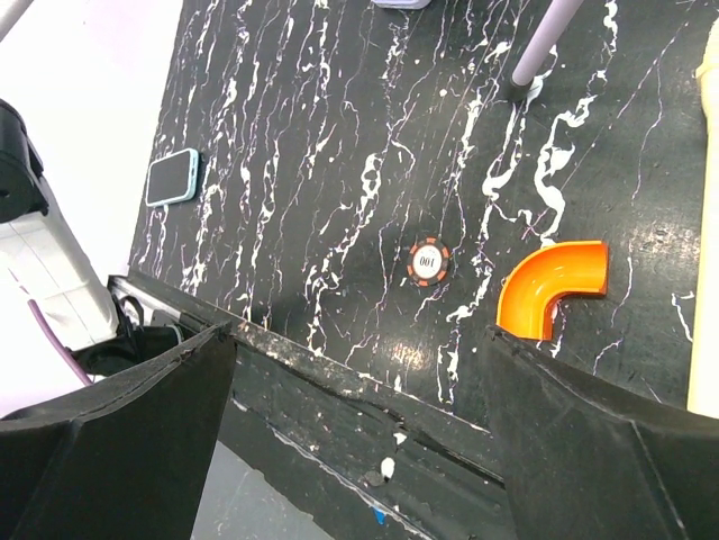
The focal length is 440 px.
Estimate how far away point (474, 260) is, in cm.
33.8
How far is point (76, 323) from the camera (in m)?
0.462
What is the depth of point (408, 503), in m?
0.353
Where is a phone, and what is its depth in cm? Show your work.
Position in the image: (173, 173)
Edge pixels: (171, 154), (171, 203)
Apparent size = 203 − 154 = 49 px
Physical size ≈ 8.0 cm
Depth = focal length × physical size / apparent size = 440 × 8.0 / 49 = 71.8 cm
